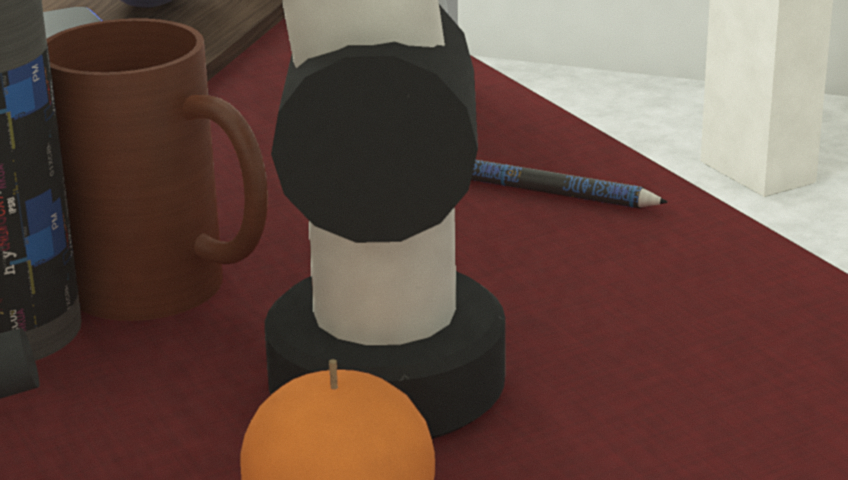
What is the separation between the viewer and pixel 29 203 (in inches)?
26.87

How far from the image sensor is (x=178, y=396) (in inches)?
26.84

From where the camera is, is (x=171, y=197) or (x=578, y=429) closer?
(x=578, y=429)

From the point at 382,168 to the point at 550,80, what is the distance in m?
2.952

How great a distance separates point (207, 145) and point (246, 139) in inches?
1.52

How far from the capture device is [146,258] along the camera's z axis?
72.7 centimetres

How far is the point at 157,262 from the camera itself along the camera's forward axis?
729mm

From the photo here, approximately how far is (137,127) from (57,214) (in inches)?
1.93

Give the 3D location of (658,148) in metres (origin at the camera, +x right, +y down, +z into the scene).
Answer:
(0.444, -0.173, 3.191)

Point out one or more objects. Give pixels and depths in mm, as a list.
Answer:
- mug [147, 167]: 709 mm

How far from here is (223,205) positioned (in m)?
0.845

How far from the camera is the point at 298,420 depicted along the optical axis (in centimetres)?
55.7

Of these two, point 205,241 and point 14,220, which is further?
point 205,241

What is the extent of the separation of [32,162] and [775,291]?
0.327m

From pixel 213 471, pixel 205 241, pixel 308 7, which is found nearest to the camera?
pixel 308 7

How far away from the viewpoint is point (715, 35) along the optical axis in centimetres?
299.7

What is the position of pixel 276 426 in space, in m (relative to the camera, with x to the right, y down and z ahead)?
(-0.049, 0.062, 0.559)

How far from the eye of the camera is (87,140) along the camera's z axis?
70.4cm
